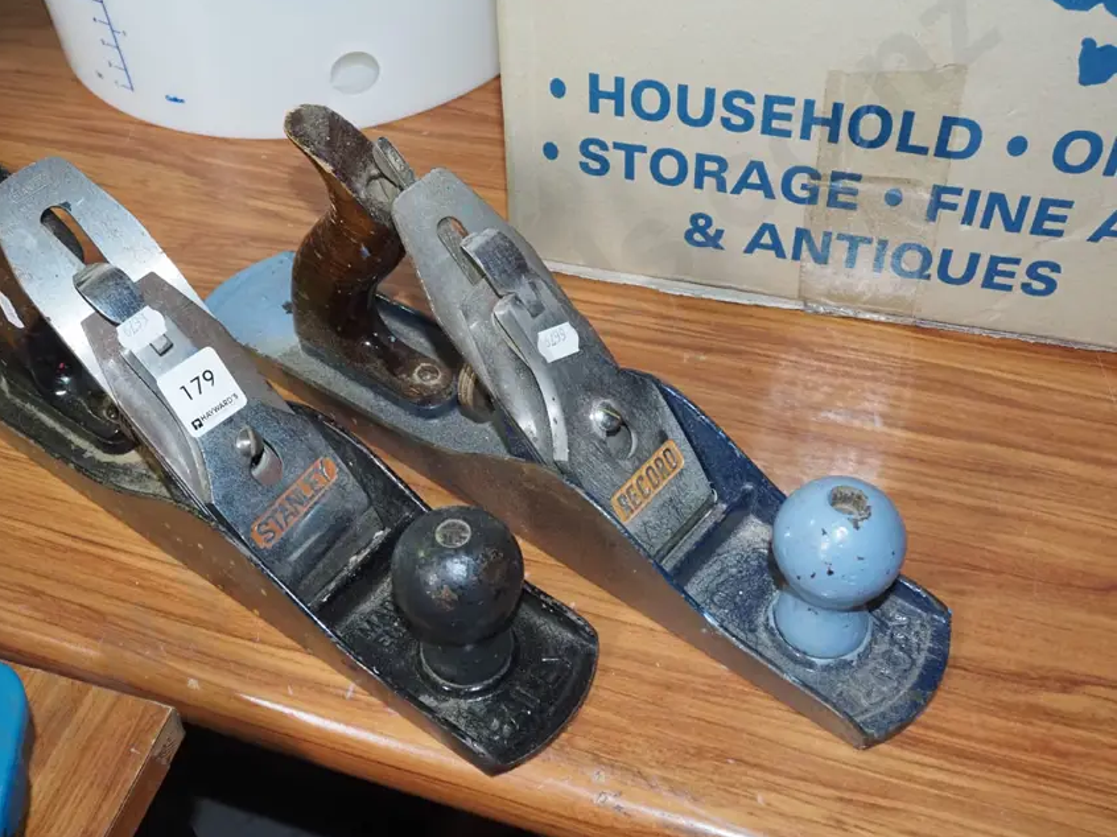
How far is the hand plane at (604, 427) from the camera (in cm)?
47.3
